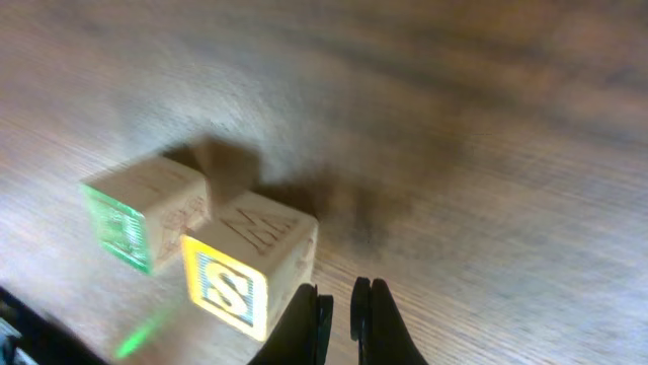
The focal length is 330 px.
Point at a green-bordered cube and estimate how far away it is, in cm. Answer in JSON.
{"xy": [147, 197], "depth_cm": 11.3}
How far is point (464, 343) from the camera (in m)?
0.104
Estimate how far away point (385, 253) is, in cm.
10.4
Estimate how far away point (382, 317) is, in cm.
6.8
